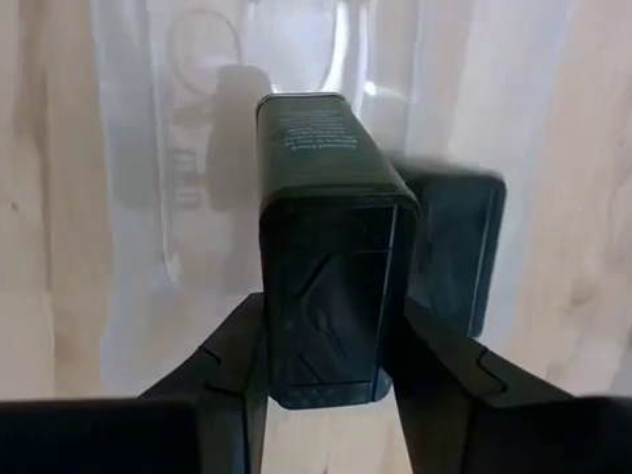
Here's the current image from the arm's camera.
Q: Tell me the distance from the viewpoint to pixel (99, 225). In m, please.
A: 0.196
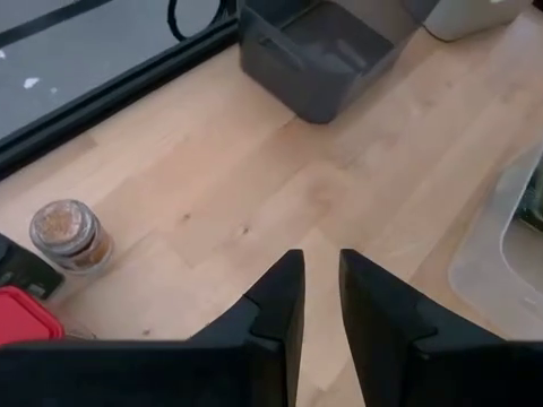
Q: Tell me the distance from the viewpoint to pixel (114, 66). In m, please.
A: 1.437
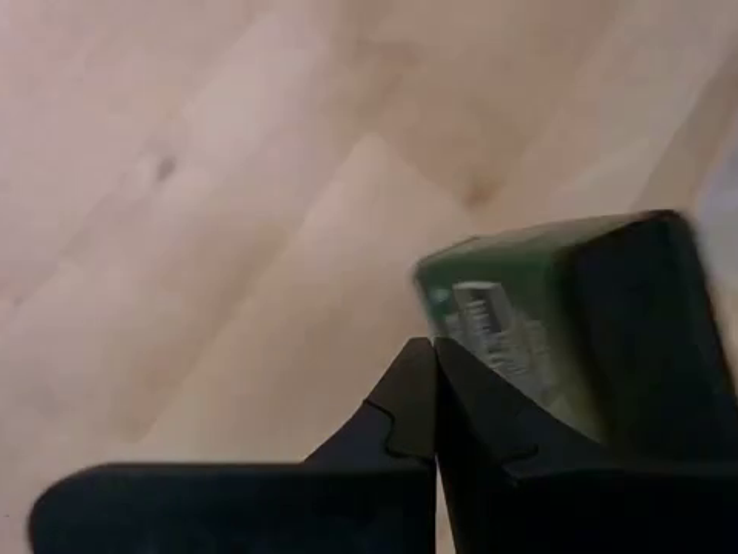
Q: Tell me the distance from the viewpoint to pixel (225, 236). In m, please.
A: 0.148
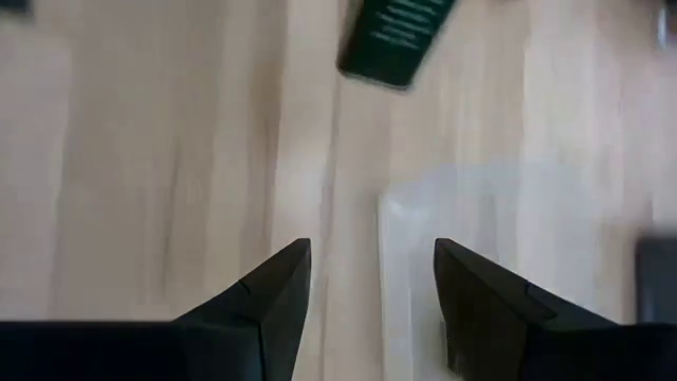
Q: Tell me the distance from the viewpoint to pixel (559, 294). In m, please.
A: 0.342
